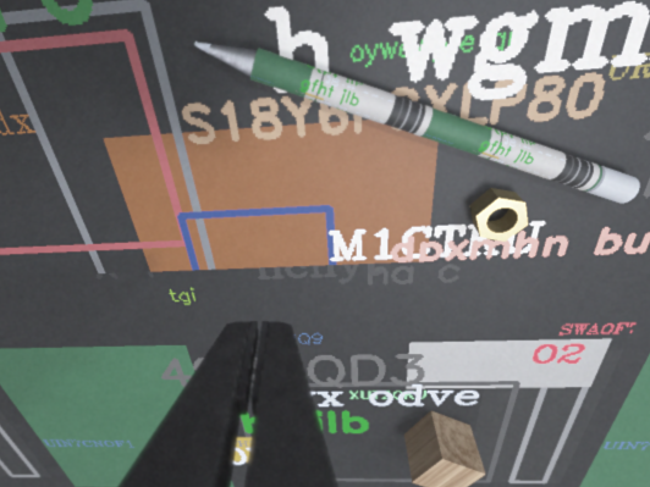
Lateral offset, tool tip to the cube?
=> 7.6 cm to the right
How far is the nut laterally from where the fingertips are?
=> 8.2 cm to the right
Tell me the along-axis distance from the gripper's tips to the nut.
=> about 6.3 cm
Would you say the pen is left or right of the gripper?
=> right
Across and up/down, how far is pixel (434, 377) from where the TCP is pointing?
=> 7.4 cm to the right; 9.8 cm down
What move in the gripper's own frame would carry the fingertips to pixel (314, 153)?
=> 1.3 cm to the right; 1.8 cm up; 6.9 cm forward
